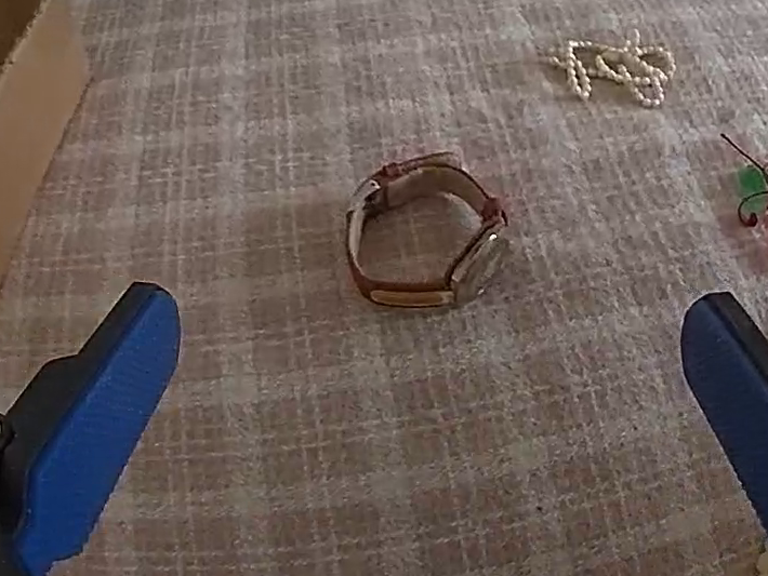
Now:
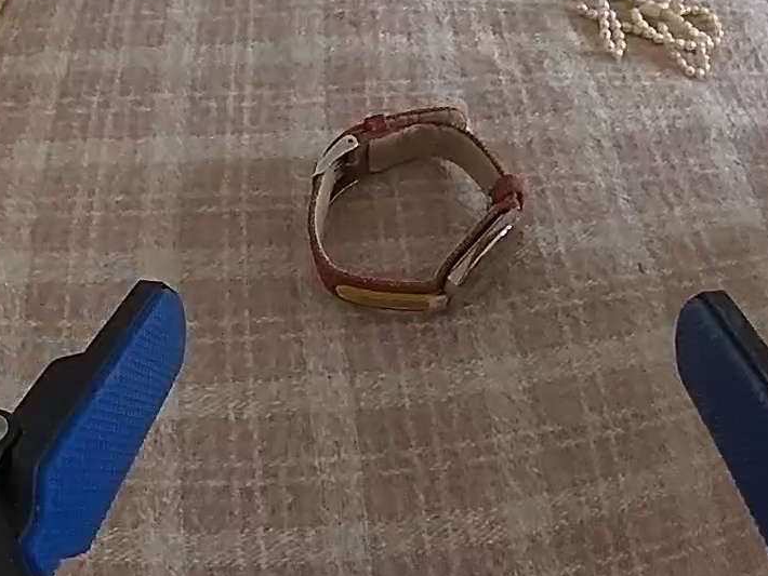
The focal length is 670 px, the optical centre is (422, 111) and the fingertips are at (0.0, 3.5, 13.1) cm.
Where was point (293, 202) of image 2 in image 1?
[333, 235]
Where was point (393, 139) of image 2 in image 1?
[405, 181]
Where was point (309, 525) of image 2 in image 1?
[361, 473]
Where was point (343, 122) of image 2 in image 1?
[366, 171]
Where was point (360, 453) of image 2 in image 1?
[397, 415]
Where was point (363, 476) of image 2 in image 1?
[400, 432]
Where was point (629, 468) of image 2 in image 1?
[607, 416]
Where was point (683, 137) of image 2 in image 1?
[641, 157]
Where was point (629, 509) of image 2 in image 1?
[609, 448]
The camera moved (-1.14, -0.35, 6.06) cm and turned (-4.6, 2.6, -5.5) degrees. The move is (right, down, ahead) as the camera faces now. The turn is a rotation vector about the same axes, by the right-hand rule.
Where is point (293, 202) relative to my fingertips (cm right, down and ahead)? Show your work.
In image 1: (333, 235)
Lens distortion: small
Without the rotation = (333, 235) rotated by (4.6, -2.6, 5.5) degrees = (294, 170)
Disparity in y = 170 - 202 = -32 px
Pixels from centre = 170 - 111 = 59 px
Depth = (focal length × move down - pixels from centre × move ahead) / disparity = (670 × (-0.35) - 59 × 6.06) / (-32) = (-234.5 - 357.54) / (-32) = -592.04 / (-32) = 18.5 cm
Right of the camera = (x - centre x) × depth / focal length = (293 - 422) × 18.5 / 670 = -3.6 cm
Down from the camera = (y - centre y) × depth / focal length = (202 - 111) × 18.5 / 670 = 2.5 cm
Offset = (right, down, depth) - fingertips = (-3.6, 2.5, 18.5) - (0.0, 3.5, 13.1) = (-3.6, -1.0, 5.4) cm
Between the fingers? no
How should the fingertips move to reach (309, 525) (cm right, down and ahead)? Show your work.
In image 1: (361, 473)
Lens distortion: too large to triangulate
Estimated depth ≈ 13.9 cm
Right of the camera ≈ -2.8 cm
Down from the camera ≈ 10.2 cm
Offset = (right, down, depth) - fingertips = (-2.8, 10.2, 13.9) - (0.0, 3.5, 13.1) = (-2.8, 6.7, 0.8) cm
Between the fingers? no
